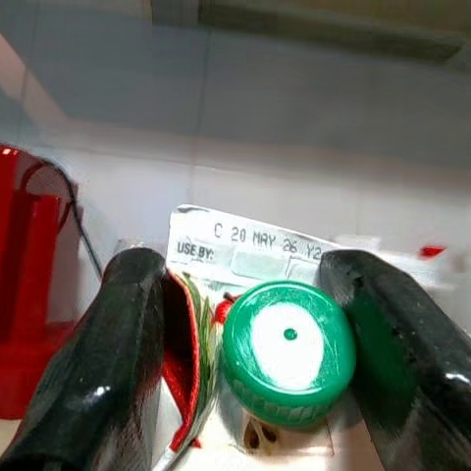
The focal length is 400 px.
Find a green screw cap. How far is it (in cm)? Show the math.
Pixel: (287, 353)
Edges: (288, 281), (288, 426)
Span in the image = 426 - 281 = 145 px
Actual span ≈ 2.9 cm
Distance from the camera = focal length × actual span / span in the image = 400 × 2.9 / 145 = 8.0 cm
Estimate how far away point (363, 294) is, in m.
0.079
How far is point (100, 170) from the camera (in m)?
0.633
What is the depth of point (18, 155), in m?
0.417
